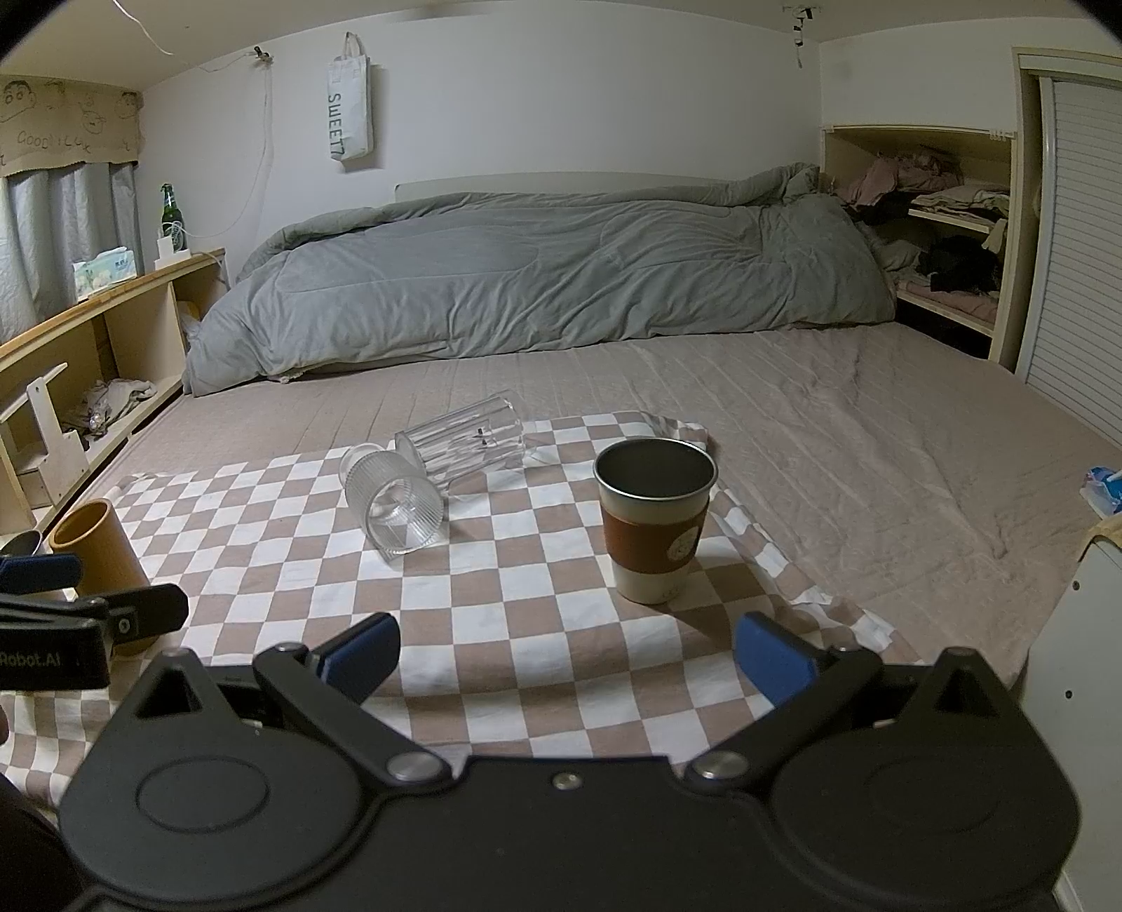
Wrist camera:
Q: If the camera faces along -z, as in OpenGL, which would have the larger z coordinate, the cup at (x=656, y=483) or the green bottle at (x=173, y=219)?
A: the cup
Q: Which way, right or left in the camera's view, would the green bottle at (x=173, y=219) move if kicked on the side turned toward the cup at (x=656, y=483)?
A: left
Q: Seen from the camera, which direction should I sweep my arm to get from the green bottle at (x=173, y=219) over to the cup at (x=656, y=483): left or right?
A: right
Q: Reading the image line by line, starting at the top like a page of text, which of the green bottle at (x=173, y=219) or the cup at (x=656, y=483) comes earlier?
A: the green bottle
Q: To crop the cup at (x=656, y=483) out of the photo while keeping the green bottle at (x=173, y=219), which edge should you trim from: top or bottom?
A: bottom
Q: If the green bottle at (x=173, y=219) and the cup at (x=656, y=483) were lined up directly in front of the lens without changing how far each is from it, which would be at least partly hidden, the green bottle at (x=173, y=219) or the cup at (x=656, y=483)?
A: the green bottle
